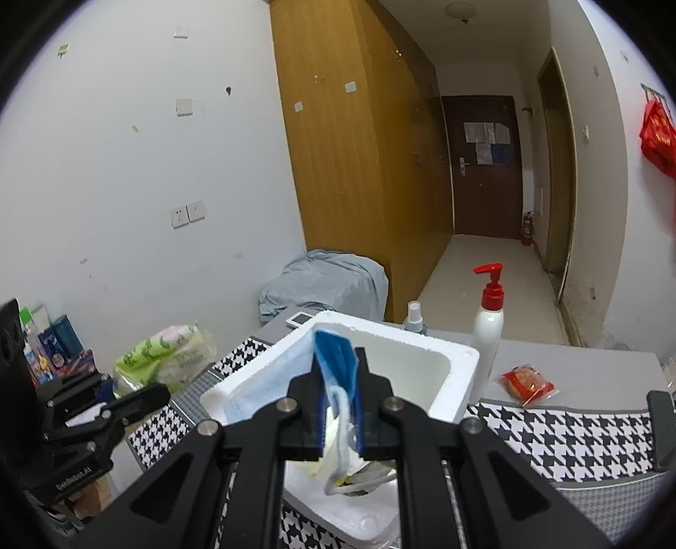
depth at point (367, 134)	1158mm.
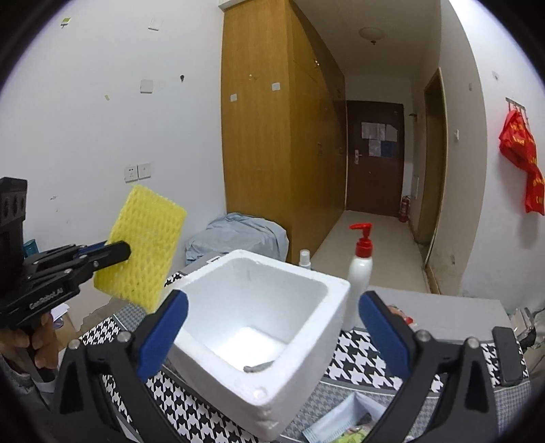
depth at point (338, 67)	2385mm.
